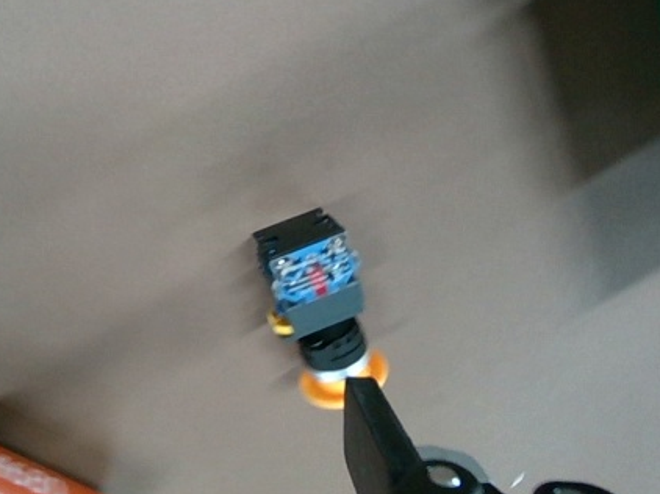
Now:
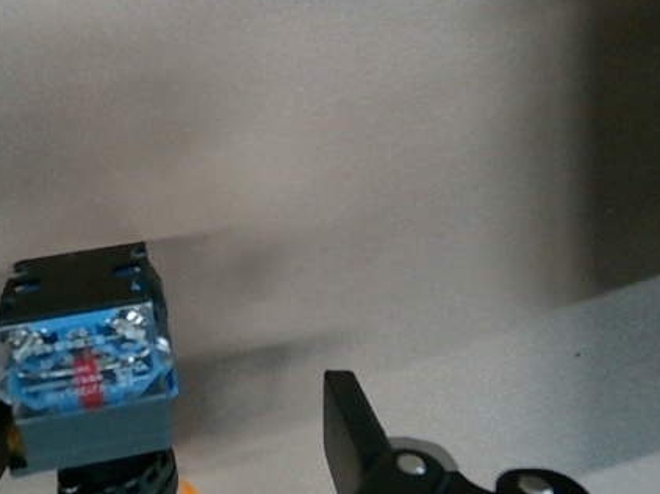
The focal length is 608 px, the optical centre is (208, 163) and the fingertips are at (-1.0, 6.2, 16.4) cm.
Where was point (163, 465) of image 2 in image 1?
[358, 326]
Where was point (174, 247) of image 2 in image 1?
[338, 205]
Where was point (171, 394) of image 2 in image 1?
[361, 280]
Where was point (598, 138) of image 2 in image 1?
[561, 91]
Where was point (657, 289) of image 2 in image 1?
[622, 170]
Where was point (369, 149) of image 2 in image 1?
[435, 126]
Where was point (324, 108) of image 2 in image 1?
[406, 109]
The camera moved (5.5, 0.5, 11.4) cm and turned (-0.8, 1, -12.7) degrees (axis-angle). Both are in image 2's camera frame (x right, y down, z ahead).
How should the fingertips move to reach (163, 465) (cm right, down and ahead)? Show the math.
Same point in image 1: (358, 326)
Lens distortion: small
With the camera's turn undone = (358, 326) rotated by (0.8, -1, 12.7) degrees = (308, 344)
Shift in x = 308 − 163 = 145 px
Pixels from centre = 308 − 208 = 100 px
Depth = (focal length × move right − pixels from centre × move ahead) / shift = (608 × 5.5 − 100 × 11.4) / 145 = (3344 − 1140) / 145 = 2204 / 145 = 15.2 cm
Right of the camera = (x − centre x) × depth / focal length = (163 − 208) × 15.2 / 608 = -1.1 cm
Down from the camera = (y − centre y) × depth / focal length = (465 − 163) × 15.2 / 608 = 7.5 cm
From the fingertips = (right, down, depth) − fingertips = (-1.1, 7.5, 15.2) − (-1.0, 6.2, 16.4) = (-0.1, 1.3, -1.2) cm
Is that point where the fingertips would close? maybe
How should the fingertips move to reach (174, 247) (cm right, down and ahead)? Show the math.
Same point in image 1: (338, 205)
Lens distortion: small
With the camera's turn undone = (338, 205) rotated by (0.8, -1, 12.7) degrees = (315, 223)
Shift in x = 315 − 174 = 141 px
Pixels from centre = 315 − 208 = 107 px
Depth = (focal length × move right − pixels from centre × move ahead) / shift = (608 × 5.5 − 107 × 11.4) / 141 = (3344 − 1219.8) / 141 = 2124.2 / 141 = 15.1 cm
Right of the camera = (x − centre x) × depth / focal length = (174 − 208) × 15.1 / 608 = -0.8 cm
Down from the camera = (y − centre y) × depth / focal length = (247 − 163) × 15.1 / 608 = 2.1 cm
From the fingertips = (right, down, depth) − fingertips = (-0.8, 2.1, 15.1) − (-1.0, 6.2, 16.4) = (0.2, -4.1, -1.3) cm
Is that point where the fingertips would close? no
